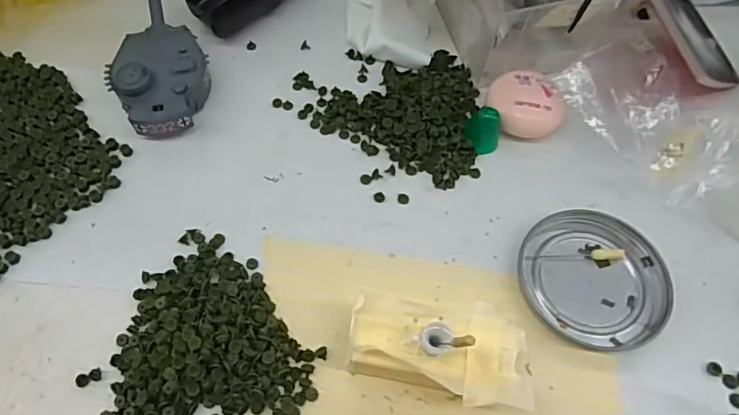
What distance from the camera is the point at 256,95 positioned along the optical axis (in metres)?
0.367

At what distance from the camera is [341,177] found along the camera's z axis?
34.3 cm

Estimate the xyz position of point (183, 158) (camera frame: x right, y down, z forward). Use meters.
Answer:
(-0.126, -0.033, 0.342)

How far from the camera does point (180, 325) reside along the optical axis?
28.0 centimetres

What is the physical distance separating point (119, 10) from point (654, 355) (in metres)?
0.445

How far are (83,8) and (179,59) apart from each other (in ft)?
0.442

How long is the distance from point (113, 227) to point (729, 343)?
35.5cm

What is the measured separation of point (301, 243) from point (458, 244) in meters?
0.095

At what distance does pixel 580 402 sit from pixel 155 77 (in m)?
0.316

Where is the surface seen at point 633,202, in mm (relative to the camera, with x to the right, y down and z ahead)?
(158, -4, 345)

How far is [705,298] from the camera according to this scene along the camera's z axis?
321 millimetres

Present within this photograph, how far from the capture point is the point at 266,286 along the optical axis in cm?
30.7

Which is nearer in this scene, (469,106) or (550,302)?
(550,302)

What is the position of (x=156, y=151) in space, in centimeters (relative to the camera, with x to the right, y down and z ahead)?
(-14.5, -3.8, 34.3)

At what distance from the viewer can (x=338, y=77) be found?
0.378 metres

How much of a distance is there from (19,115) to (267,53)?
0.182 metres

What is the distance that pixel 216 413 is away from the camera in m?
0.275

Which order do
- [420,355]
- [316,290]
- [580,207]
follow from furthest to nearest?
[580,207], [316,290], [420,355]

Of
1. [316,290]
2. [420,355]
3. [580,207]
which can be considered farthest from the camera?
[580,207]

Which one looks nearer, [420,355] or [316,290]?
[420,355]

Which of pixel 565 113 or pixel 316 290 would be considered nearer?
pixel 316 290

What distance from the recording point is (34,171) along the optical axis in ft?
1.062

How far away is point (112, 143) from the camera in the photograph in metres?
0.339
